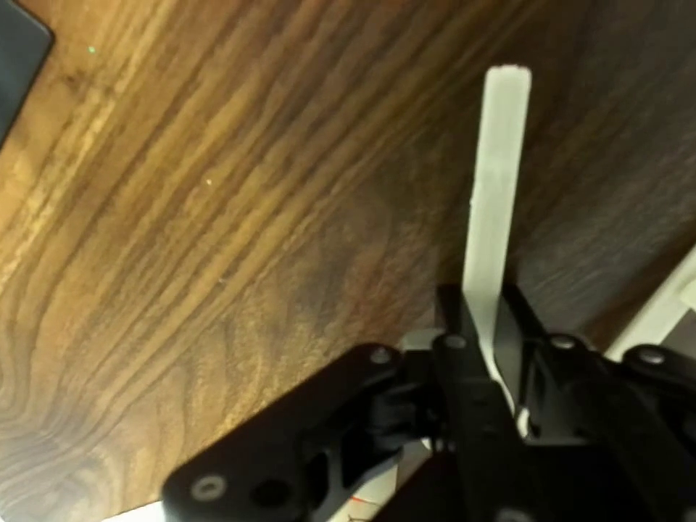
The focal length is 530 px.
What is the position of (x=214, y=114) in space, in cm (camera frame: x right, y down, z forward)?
(-3.6, -4.0, 14.7)

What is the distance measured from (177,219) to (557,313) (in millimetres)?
126

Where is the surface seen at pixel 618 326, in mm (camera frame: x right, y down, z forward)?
(89, 22, 170)

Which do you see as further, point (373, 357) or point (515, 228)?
point (515, 228)

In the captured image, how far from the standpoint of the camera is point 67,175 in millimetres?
167

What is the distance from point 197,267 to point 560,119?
0.122 meters

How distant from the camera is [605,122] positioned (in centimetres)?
13.1

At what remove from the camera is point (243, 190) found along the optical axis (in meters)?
0.161

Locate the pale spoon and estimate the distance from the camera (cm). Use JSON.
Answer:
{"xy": [494, 196], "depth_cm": 14.3}

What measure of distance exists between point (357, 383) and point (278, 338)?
9.1 cm

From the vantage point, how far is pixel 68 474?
27.5cm

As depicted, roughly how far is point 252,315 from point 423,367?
0.084m

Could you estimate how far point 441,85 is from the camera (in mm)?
133

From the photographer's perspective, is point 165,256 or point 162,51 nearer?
point 162,51

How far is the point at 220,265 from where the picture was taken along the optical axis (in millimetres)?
180

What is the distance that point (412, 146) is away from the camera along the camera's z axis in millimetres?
143

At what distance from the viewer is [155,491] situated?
274 mm

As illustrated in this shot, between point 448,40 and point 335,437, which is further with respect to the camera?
point 448,40
